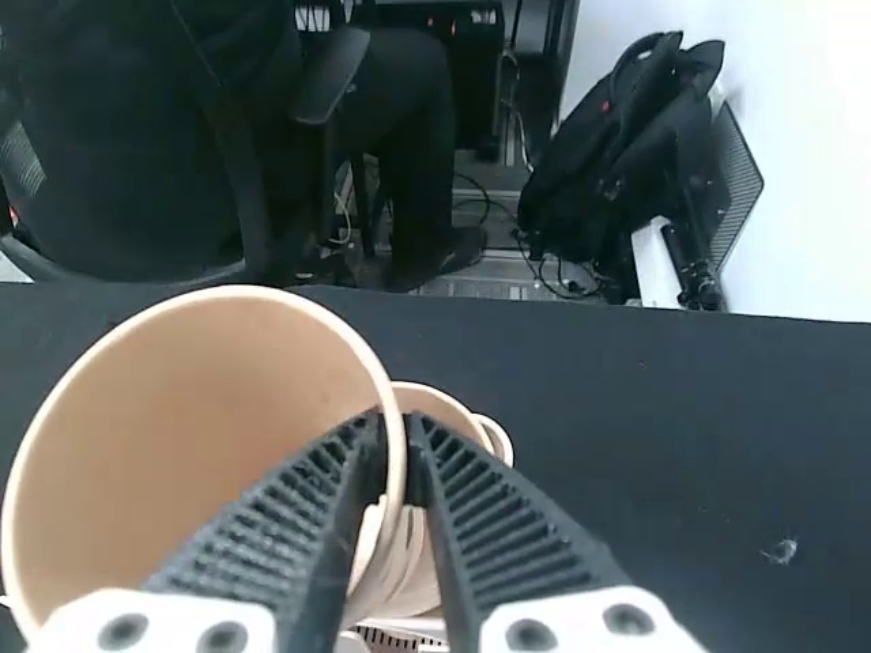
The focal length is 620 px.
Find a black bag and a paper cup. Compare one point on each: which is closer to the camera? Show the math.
Black bag: pixel (636, 135), depth ≈ 90.7 cm
Paper cup: pixel (138, 438), depth ≈ 16.4 cm
Comparison: 16.4 < 90.7
Answer: paper cup
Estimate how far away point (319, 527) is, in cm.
9.5
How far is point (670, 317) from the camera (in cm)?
44.0
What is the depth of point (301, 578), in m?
0.085
